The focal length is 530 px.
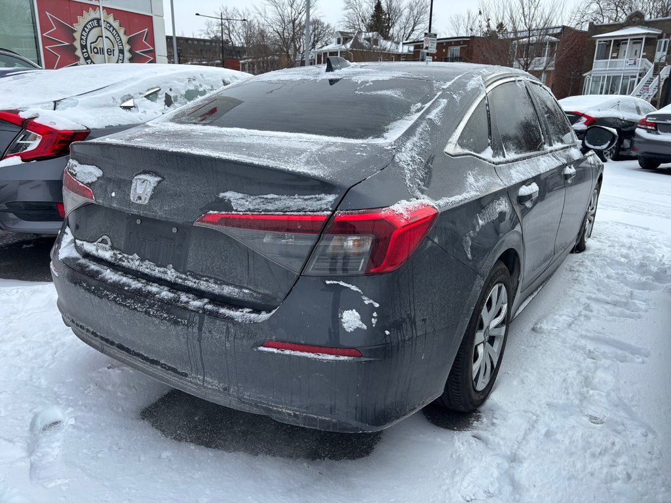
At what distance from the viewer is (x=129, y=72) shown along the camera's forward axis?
5.05m

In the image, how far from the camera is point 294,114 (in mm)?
2443

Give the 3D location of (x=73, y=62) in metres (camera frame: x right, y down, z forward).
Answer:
(-8.63, -6.22, 17.48)

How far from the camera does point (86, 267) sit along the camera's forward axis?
7.18 ft

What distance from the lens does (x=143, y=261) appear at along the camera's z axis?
6.68ft

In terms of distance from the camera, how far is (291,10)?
5231cm

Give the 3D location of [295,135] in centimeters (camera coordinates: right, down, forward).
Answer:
(-17, -48, 219)

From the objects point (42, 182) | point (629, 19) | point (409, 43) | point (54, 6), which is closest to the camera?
point (42, 182)

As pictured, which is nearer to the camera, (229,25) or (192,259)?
(192,259)

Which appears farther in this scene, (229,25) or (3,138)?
(229,25)

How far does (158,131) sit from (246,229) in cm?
90

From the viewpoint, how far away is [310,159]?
1.86 metres

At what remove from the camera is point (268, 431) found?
2.33m

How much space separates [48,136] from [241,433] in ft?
8.84

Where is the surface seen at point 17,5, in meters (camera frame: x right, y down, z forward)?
(-9.47, -7.33, 15.84)

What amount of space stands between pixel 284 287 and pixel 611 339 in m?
2.49

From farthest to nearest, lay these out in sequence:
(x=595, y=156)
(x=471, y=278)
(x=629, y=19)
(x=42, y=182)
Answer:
(x=629, y=19)
(x=595, y=156)
(x=42, y=182)
(x=471, y=278)

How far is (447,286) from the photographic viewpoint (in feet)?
6.36

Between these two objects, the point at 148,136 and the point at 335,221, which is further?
the point at 148,136

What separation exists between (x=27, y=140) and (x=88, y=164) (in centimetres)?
201

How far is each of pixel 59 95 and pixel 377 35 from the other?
4436 centimetres

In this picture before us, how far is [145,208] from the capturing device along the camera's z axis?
76.4 inches

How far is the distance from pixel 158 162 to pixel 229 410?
46.9 inches
